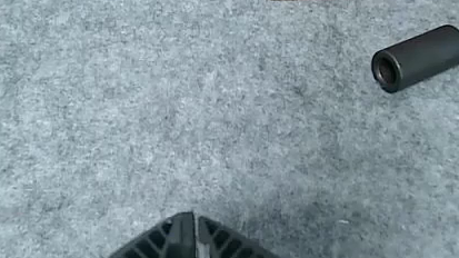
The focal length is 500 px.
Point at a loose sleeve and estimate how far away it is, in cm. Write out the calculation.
Location: (419, 58)
Edge pixels: (411, 38), (427, 78)
Size in the image = √((427 - 411)² + (78 - 38)²) = 43 px
Physical size ≈ 1.7 cm
Depth = focal length × physical size / size in the image = 500 × 1.7 / 43 = 19.8 cm
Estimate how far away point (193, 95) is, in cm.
20.0
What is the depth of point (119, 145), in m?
0.19
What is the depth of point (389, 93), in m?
0.21
